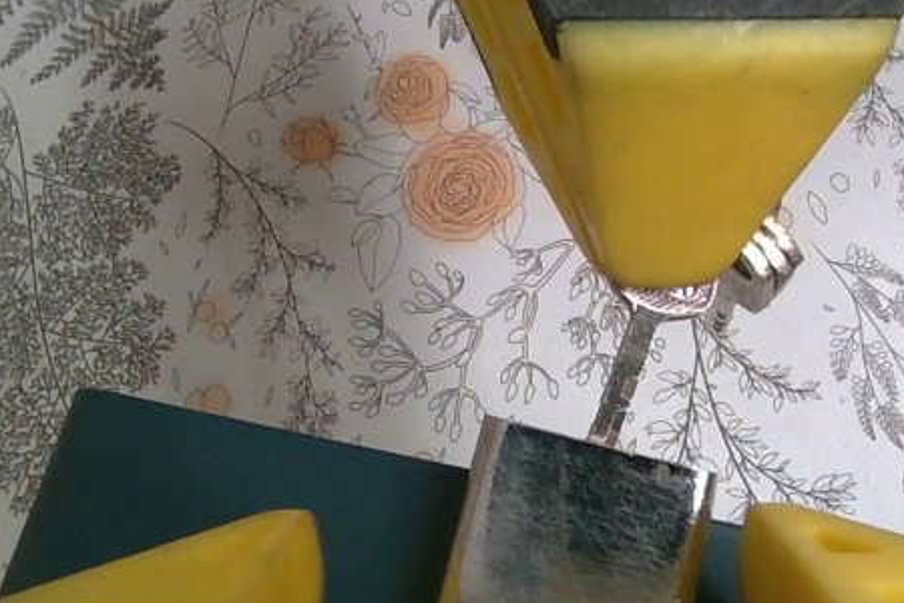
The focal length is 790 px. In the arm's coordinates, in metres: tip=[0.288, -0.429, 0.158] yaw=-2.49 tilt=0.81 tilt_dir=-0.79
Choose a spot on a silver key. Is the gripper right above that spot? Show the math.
Silver key: at (657, 306)
Spot straight below the gripper: (530, 543)
Error right in the picture: about 0.017 m
Error up in the picture: about 0.029 m
Picture right, in the arm's axes = (cos(yaw), sin(yaw)) = (cos(-2.49), sin(-2.49)) = (-0.795, -0.606)
Picture up, in the arm's axes = (-sin(yaw), cos(yaw)) = (0.606, -0.795)
Move = error right * picture right + error up * picture up = 0.017 * (-0.795, -0.606) + 0.029 * (0.606, -0.795) = (0.004, -0.033) m
New position = tip + move = (0.288, -0.429) + (0.004, -0.033) = (0.292, -0.462) m
Length of the move = sqrt(0.004^2 + (-0.033)^2) = 0.033 m
Lined up (within 0.02 m)? 0.033 >= 0.02, so no
